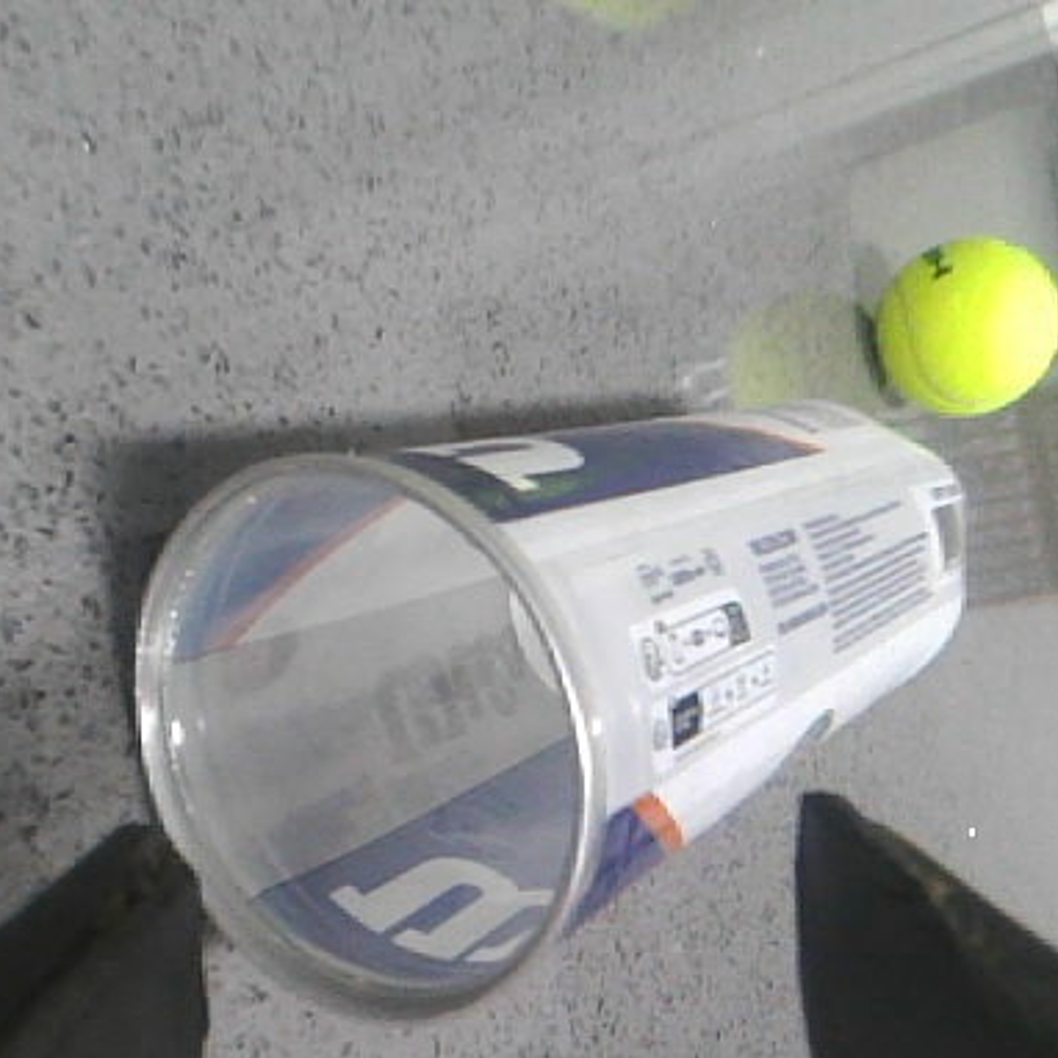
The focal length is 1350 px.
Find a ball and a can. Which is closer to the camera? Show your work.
Ball: pixel (973, 311), depth ≈ 48.5 cm
Can: pixel (405, 832), depth ≈ 20.9 cm
Compare the depths: 20.9 < 48.5
Closer to the camera: can
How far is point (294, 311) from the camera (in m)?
0.24
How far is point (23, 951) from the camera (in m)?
0.09
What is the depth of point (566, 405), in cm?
31.8
